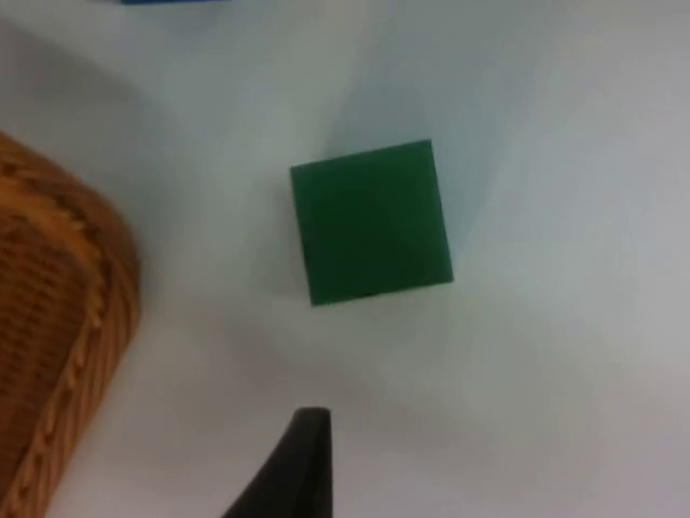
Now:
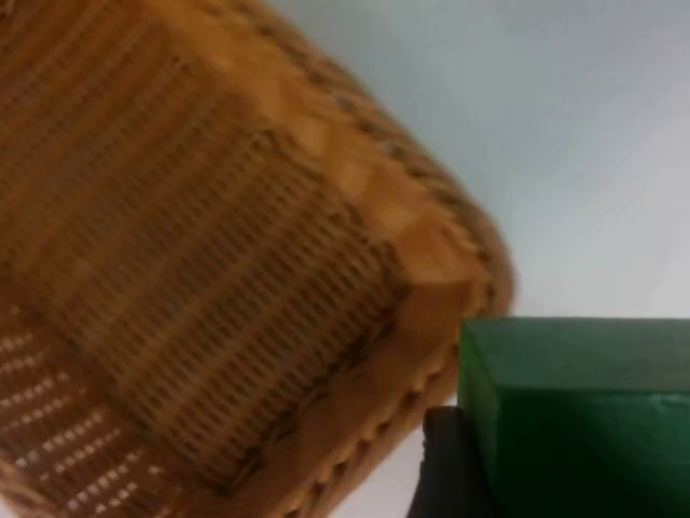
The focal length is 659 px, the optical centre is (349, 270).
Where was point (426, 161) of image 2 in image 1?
[9, 157]
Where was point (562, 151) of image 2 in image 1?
[213, 96]
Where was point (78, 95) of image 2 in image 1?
out of view
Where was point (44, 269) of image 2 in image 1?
out of view
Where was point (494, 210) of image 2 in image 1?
[170, 175]
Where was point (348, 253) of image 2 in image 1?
[36, 265]
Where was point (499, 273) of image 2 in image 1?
[111, 244]
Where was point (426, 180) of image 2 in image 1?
[13, 177]
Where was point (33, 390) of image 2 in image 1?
out of view
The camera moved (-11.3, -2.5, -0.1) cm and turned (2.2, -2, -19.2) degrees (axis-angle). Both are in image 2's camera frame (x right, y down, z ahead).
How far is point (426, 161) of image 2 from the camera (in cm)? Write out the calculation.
Same point in image 1: (9, 157)
Lens distortion: small
Without the rotation = (9, 157) rotated by (-2.2, 2, 19.2) degrees = (90, 85)
Disparity in x = 90 - 426 = -336 px
Pixels from centre = 90 - 349 = -259 px
Depth = (focal length × move right - pixels from centre × move ahead) / disparity = (659 × (-11.3) - (-259) × (-0.1)) / (-336) = (-7446.7 - 25.9) / (-336) = -7472.6 / (-336) = 22.2 cm
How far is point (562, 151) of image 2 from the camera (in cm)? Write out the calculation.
Same point in image 1: (213, 96)
Lens distortion: small
Without the rotation = (213, 96) rotated by (-2.2, 2, 19.2) degrees = (297, 93)
Disparity in x = 297 - 562 = -265 px
Pixels from centre = 297 - 349 = -52 px
Depth = (focal length × move right - pixels from centre × move ahead) / disparity = (659 × (-11.3) - (-52) × (-0.1)) / (-265) = (-7446.7 - 5.2) / (-265) = -7451.9 / (-265) = 28.1 cm
